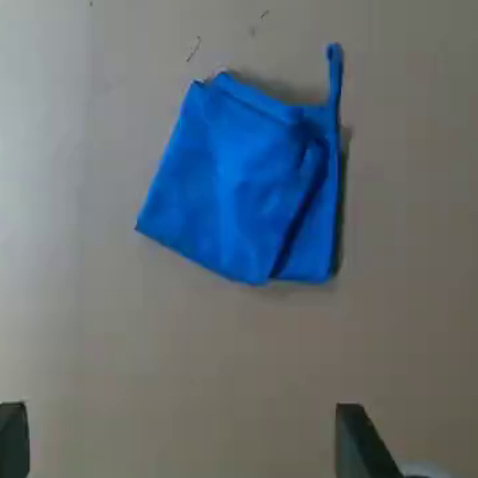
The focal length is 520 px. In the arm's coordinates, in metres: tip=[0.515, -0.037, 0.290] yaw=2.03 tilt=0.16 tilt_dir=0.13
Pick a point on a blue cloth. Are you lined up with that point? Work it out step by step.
Blue cloth: pixel (246, 181)
Going straight down, the gripper lands at: (221, 204)
Gap right in the picture ≈ 0.020 m
Gap up in the picture ≈ 0.019 m
Picture right, in the arm's axes = (cos(yaw), sin(yaw)) = (cos(2.03), sin(2.03)) = (-0.443, 0.896)
Picture up, in the arm's axes = (-sin(yaw), cos(yaw)) = (-0.896, -0.443)
Move = gap right × picture right + gap up × picture up = 0.020 × (-0.443, 0.896) + 0.019 × (-0.896, -0.443) = (-0.026, 0.010) m
New position = tip + move = (0.515, -0.037) + (-0.026, 0.010) = (0.489, -0.027) m
Distance to move = √((-0.026)² + 0.010²) = 0.028 m
Lined up (within 0.02 m)? 0.028 ≥ 0.02, so no
